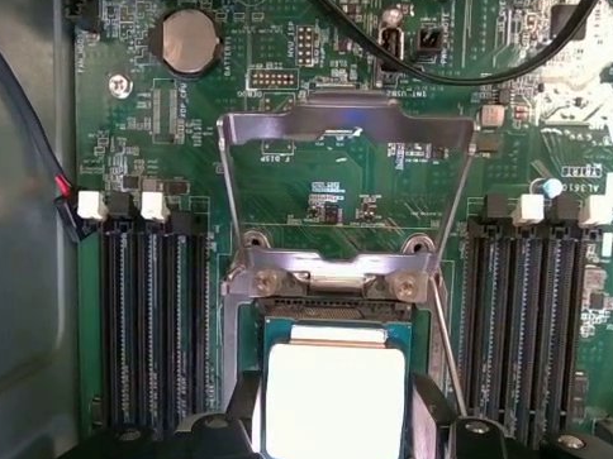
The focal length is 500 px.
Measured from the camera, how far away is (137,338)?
17.4 centimetres

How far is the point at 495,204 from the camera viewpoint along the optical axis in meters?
0.151

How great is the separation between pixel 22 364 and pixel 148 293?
0.044 meters

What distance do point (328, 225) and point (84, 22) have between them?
0.106m

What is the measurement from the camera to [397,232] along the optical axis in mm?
171

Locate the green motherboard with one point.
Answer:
[208, 122]

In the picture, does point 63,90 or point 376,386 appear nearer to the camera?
point 376,386

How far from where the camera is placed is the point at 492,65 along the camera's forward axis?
0.167m

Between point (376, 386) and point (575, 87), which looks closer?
point (376, 386)

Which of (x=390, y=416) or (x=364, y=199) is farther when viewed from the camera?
(x=364, y=199)

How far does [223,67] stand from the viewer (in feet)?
0.559

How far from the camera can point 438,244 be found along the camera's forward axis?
0.550 feet

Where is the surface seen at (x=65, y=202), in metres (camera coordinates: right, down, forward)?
(-0.078, -0.009, 0.159)

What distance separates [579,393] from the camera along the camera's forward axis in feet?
0.561

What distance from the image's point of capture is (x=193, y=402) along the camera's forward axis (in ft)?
0.573

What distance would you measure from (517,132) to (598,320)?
7.0 cm

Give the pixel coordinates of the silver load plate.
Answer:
(340, 122)

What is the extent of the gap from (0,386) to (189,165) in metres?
0.089

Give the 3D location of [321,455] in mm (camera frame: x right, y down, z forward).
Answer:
(4, 65, 140)

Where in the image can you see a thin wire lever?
(443, 338)
